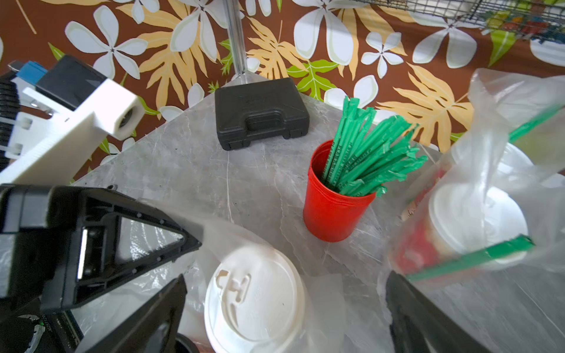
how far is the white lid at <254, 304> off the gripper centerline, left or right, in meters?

From here, 0.023 meters to the left.

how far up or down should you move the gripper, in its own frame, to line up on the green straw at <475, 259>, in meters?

Move 0.064 meters down.

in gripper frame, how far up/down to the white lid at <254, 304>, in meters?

You'd move 0.071 meters down.

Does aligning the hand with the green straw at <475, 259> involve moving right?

yep

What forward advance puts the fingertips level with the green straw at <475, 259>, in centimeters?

7.6 centimeters along the approach axis.

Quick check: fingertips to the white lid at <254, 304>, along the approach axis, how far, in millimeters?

About 37 millimeters along the axis.

